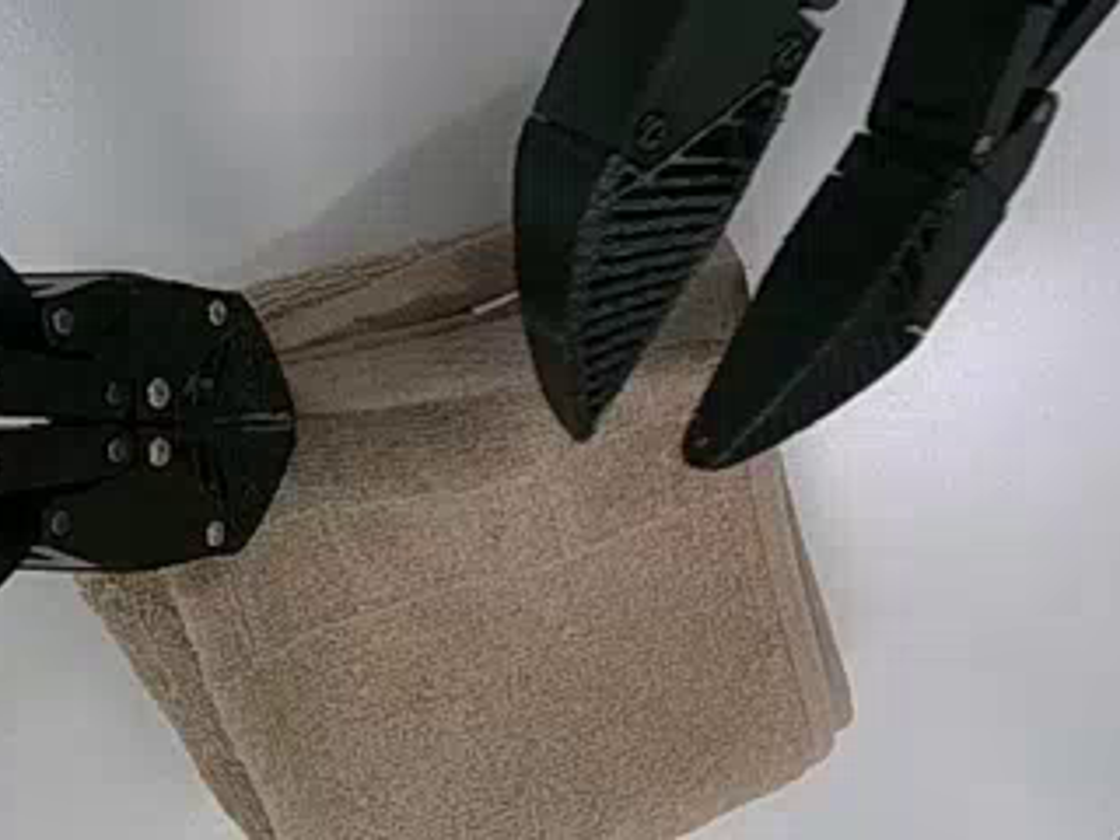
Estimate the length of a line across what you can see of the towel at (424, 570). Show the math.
Real size: about 18.8 cm
Opposite edges: (125, 645), (783, 481)
Size in pixels = sqrt((783 - 125)^2 + (645 - 481)^2) = 678 px
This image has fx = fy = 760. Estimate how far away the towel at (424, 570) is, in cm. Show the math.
Distance from the camera = focal length * real size / size in pixels = 760 * 18.8 / 678 = 21.1 cm
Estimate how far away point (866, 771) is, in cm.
32.5
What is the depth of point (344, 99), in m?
0.191
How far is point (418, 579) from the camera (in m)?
0.215
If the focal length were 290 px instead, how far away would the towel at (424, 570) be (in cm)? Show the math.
Distance from the camera = focal length * real size / size in pixels = 290 * 18.8 / 678 = 8.0 cm
